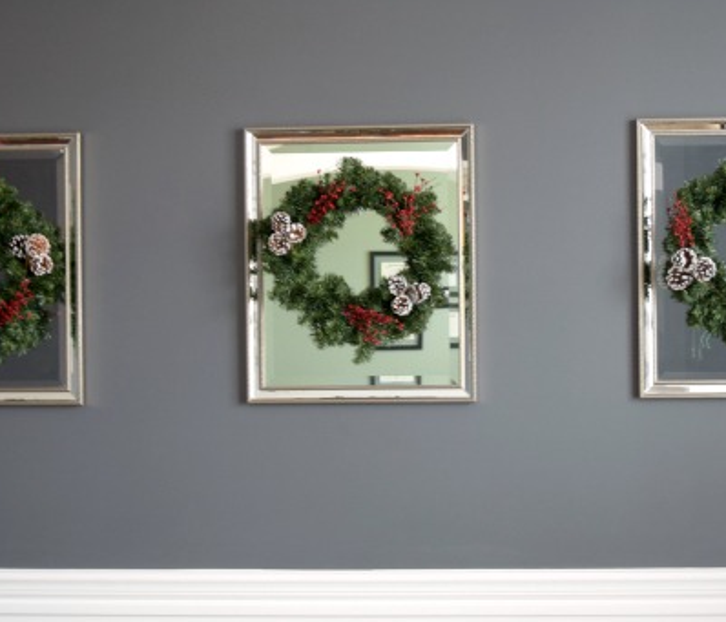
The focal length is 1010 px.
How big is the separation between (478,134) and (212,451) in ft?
3.26

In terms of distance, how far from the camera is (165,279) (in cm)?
246

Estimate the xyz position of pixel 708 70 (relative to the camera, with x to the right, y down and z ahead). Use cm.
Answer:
(82, -57, 238)

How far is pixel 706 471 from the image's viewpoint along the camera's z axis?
93.7 inches

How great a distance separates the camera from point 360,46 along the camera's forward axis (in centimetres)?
243

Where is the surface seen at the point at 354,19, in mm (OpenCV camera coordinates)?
(-19, -698, 2437)

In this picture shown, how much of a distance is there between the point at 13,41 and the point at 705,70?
65.3 inches

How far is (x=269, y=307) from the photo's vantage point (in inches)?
95.6

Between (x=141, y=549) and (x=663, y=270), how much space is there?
4.65 ft

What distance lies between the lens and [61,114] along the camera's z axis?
2.48 metres

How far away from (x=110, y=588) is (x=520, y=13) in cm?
169

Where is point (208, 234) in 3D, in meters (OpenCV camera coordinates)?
(-0.37, -0.18, 2.45)

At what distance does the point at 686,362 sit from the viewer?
93.4 inches

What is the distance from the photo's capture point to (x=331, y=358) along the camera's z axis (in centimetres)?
242

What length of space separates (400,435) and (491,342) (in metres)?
0.31

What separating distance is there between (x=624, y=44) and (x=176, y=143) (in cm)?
110

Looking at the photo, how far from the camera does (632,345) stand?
239 cm

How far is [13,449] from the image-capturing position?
2487 millimetres
